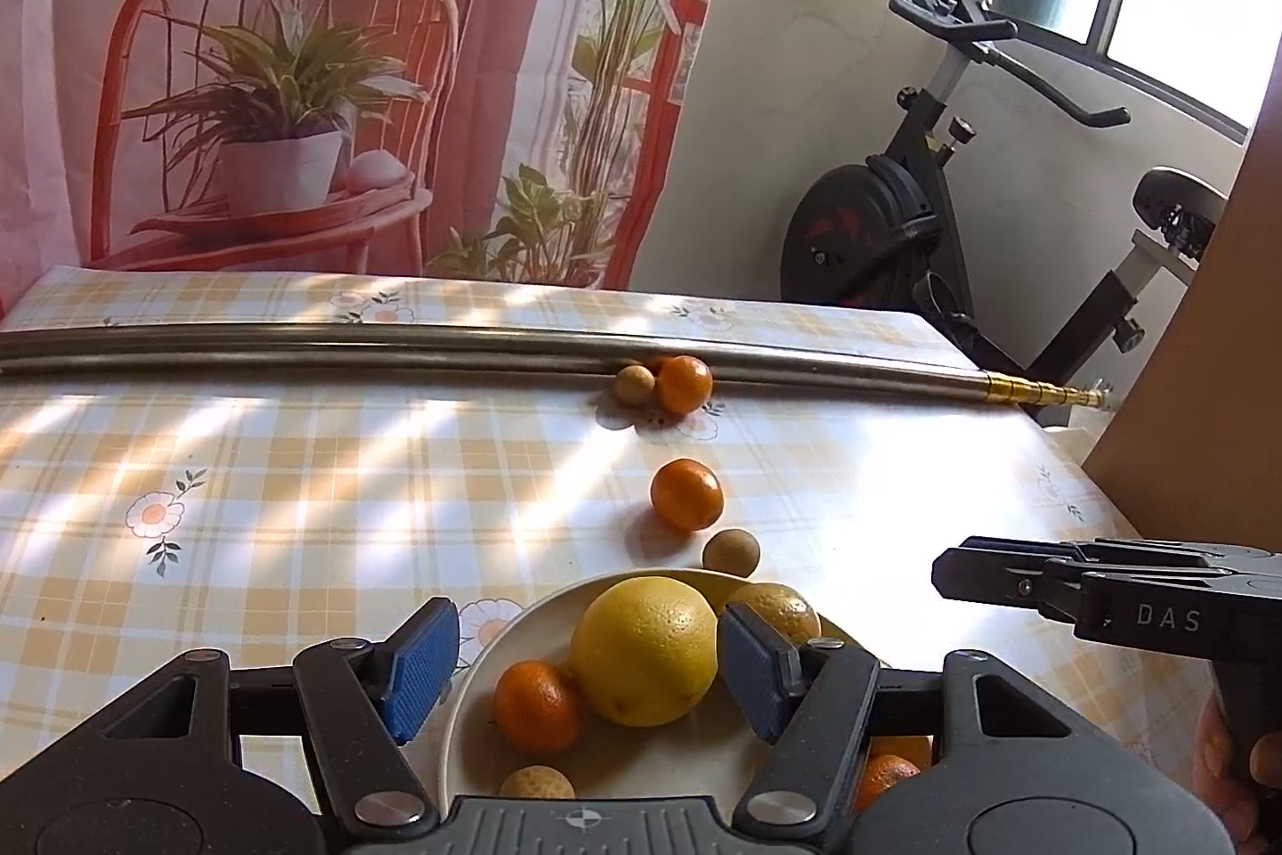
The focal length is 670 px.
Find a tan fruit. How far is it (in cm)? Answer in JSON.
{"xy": [730, 551], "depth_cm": 30.2}
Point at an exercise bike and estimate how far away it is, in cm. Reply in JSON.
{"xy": [909, 227], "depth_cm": 108.9}
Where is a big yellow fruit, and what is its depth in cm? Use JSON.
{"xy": [655, 661], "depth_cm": 21.3}
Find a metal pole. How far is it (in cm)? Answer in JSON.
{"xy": [331, 348], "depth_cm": 36.8}
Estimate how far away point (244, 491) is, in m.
0.294
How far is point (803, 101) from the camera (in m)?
1.344
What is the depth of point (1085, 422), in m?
0.618
